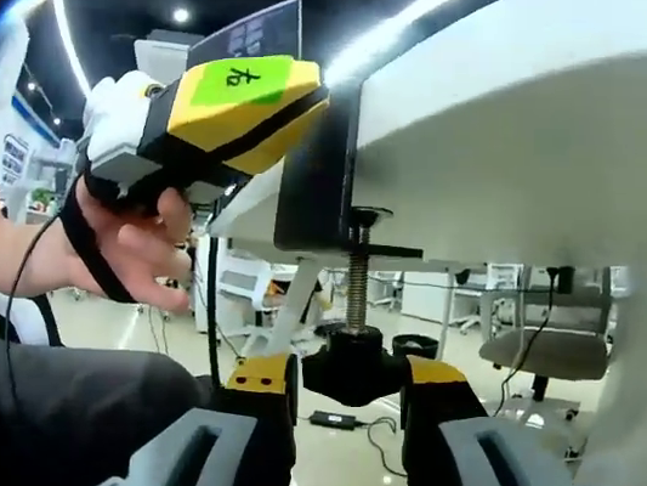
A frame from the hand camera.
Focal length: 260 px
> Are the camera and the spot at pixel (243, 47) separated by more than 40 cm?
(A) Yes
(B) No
(A)
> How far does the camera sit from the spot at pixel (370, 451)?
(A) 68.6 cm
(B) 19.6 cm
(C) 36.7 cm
(A)
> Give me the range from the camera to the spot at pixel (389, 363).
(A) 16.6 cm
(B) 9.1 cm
(B)
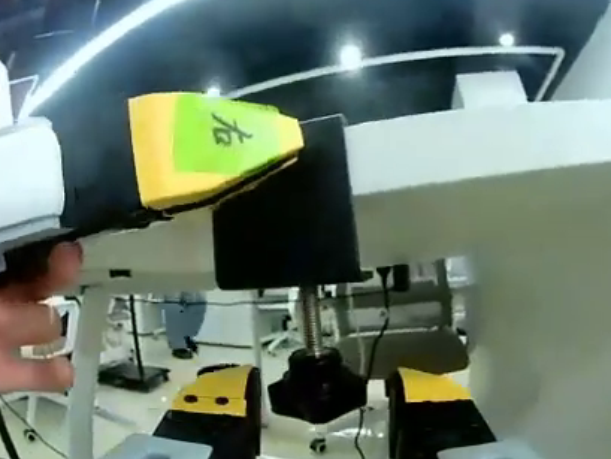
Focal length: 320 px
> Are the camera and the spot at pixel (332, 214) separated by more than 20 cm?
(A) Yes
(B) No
(B)
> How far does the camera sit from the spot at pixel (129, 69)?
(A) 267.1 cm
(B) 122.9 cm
(A)
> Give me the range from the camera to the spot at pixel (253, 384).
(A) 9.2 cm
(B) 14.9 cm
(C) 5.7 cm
(A)
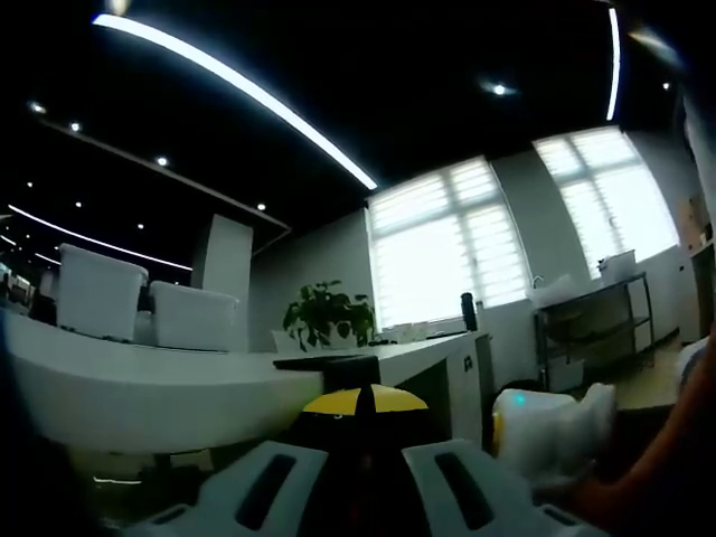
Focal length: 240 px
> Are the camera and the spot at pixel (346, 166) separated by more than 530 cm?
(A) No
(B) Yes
(A)
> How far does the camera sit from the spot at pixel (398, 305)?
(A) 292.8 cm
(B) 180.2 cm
(A)
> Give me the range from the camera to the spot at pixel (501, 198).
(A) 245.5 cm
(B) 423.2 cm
(A)
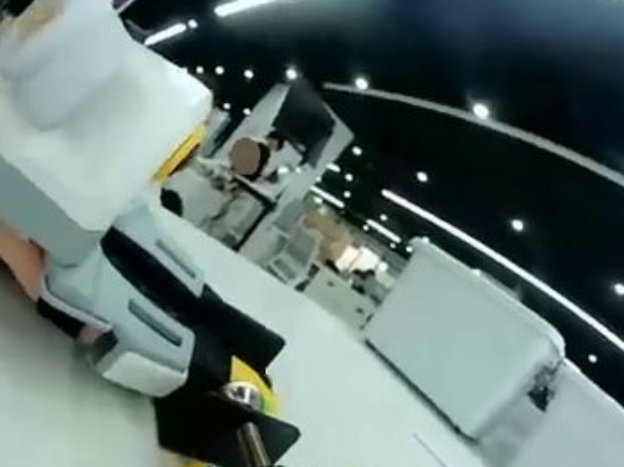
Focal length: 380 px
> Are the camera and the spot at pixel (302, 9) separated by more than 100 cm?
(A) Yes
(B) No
(A)
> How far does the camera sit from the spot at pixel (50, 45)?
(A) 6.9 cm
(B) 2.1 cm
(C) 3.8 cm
(A)
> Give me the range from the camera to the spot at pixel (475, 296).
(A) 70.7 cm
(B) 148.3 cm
(A)
